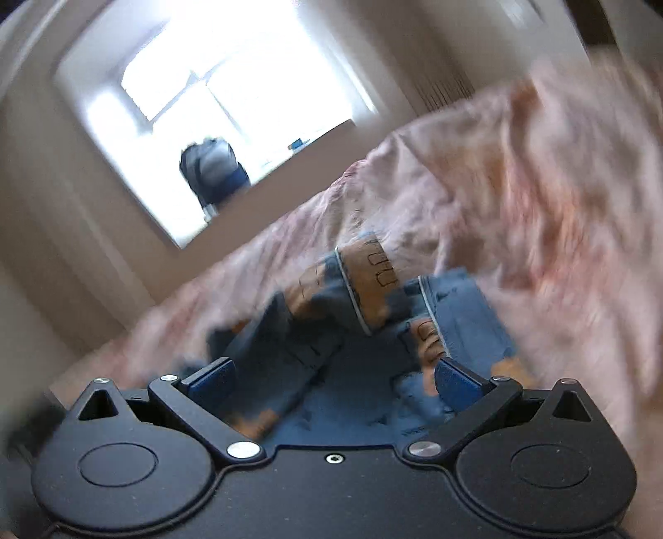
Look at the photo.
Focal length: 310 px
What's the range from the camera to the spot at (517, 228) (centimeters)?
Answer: Approximately 20.7 centimeters
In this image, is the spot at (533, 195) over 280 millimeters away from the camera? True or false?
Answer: False
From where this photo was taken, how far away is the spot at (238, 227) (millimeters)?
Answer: Approximately 1684 millimeters
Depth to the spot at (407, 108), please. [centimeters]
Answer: Approximately 130.6 centimeters
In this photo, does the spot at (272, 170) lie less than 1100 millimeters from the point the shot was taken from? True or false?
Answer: False
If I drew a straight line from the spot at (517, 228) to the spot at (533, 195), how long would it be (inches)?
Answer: Approximately 1.4 inches
